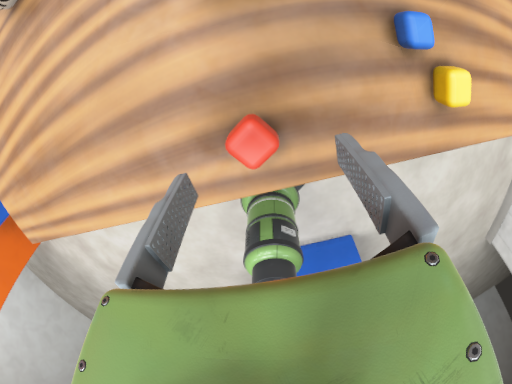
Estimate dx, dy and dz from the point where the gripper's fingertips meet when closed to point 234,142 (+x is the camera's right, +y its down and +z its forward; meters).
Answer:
(-0.019, -0.018, 0.005)

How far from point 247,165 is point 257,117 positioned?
37mm

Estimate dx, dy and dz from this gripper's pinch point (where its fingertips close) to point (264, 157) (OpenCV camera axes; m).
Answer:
(0.003, -0.008, 0.012)

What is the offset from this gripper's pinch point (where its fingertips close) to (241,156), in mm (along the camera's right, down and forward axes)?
(-14, -9, 11)

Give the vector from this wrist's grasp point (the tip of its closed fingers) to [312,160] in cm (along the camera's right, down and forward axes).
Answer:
(4.7, -1.1, 4.2)

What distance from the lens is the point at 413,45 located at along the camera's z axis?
0.333 feet

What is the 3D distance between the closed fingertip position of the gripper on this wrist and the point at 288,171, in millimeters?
56

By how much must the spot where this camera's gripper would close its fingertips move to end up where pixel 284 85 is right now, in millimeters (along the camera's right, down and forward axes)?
(18, -65, 5)

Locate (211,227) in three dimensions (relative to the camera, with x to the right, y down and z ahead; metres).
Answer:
(-0.271, 0.217, 1.276)

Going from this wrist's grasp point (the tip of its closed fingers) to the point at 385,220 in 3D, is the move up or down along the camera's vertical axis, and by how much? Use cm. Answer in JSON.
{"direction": "down", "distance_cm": 2.9}

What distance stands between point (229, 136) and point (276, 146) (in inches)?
1.40

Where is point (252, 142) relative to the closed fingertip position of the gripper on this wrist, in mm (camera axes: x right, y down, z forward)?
(-6, -18, 4)

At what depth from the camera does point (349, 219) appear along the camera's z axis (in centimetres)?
122.6

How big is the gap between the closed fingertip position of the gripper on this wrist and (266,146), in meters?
0.02

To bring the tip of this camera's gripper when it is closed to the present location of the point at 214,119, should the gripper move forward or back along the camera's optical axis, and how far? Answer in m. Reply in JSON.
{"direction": "forward", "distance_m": 0.022}

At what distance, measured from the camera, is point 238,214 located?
1.21m

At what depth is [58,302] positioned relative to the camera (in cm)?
267.8

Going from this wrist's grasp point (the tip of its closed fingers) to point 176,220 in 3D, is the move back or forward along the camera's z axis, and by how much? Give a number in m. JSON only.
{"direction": "back", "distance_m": 0.024}

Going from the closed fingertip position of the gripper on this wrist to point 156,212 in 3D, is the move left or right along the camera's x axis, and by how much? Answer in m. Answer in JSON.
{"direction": "left", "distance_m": 0.060}

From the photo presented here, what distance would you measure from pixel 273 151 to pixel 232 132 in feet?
0.11
